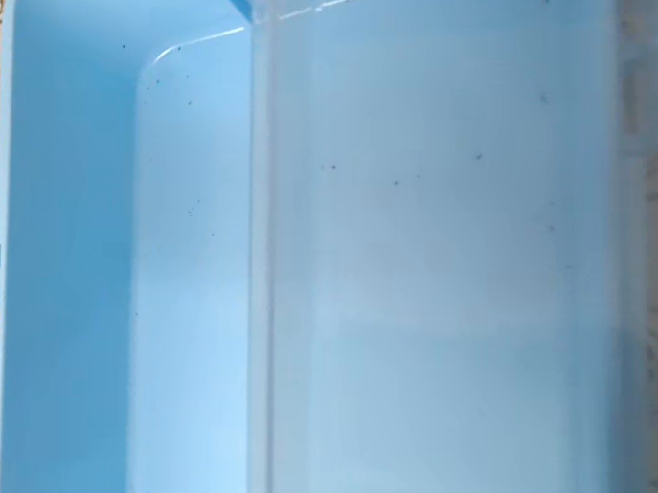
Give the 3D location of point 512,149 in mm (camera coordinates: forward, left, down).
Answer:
(212, -47, -24)

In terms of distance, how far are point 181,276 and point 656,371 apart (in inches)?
5.46

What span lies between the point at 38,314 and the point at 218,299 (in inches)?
2.65

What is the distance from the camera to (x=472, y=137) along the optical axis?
0.21 metres

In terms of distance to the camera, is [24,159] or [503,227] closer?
[24,159]

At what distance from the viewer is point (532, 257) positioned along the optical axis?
0.676ft

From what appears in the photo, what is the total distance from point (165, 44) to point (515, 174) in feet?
0.41

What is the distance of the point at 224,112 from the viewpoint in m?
0.24

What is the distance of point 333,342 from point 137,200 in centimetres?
8.6

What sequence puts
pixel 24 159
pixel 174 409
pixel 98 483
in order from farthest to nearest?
1. pixel 174 409
2. pixel 98 483
3. pixel 24 159

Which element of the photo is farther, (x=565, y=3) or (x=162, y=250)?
(x=162, y=250)

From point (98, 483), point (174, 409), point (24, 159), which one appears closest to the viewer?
point (24, 159)

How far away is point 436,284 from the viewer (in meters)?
0.21

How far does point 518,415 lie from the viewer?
200 millimetres

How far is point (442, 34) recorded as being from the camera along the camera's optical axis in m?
0.22

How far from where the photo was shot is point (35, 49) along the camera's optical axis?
0.19m

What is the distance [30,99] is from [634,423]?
0.609 feet

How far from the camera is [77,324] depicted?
198mm

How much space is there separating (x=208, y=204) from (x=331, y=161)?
0.04m

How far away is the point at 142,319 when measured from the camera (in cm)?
23.2

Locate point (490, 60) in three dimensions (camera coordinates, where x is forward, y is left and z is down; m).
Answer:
(0.217, -0.042, -0.049)

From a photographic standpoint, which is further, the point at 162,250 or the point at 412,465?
the point at 162,250

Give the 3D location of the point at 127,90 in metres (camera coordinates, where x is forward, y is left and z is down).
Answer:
(0.232, 0.074, -0.054)
